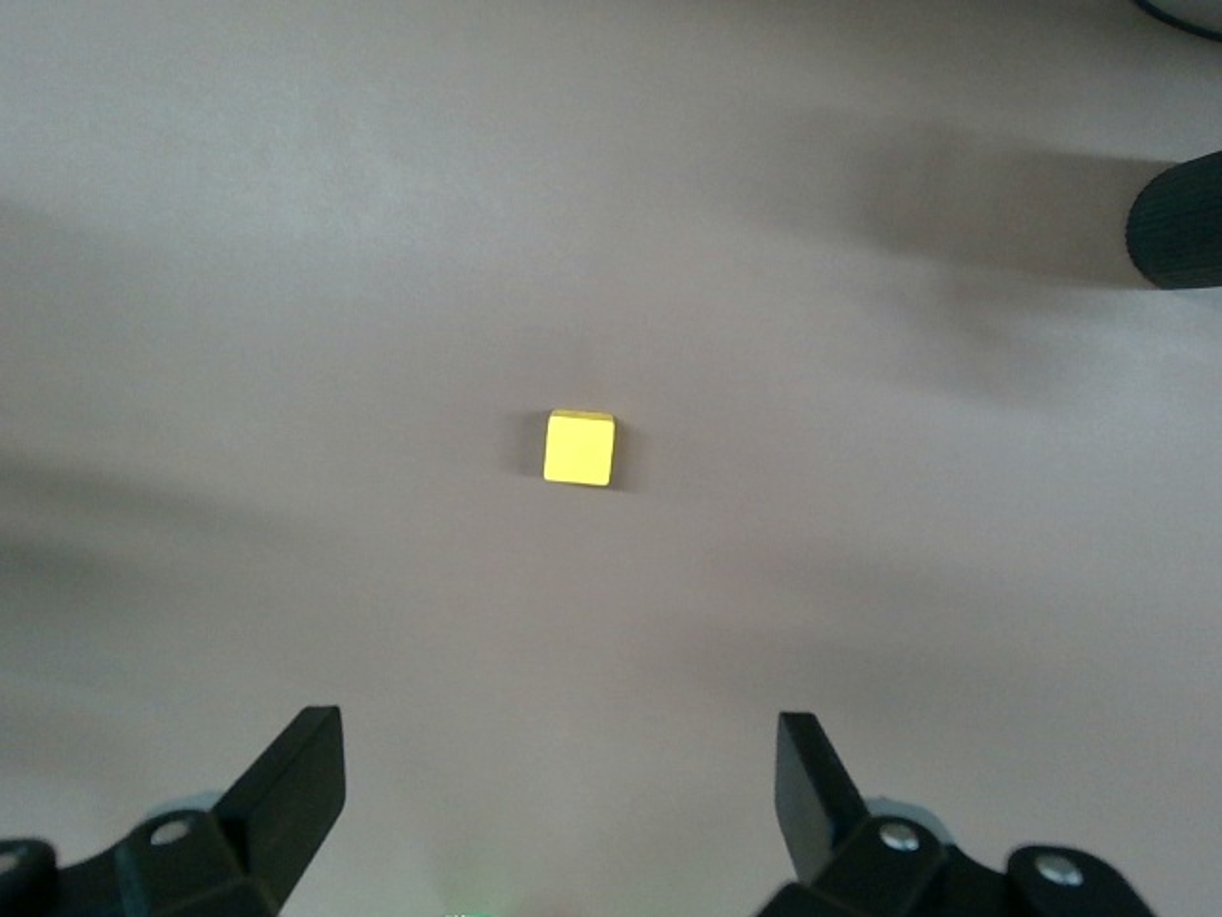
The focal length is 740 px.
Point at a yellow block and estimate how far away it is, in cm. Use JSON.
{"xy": [579, 438], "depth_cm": 55.4}
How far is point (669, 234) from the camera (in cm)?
57.6
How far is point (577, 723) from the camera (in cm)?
64.8
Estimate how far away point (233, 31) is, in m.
0.553
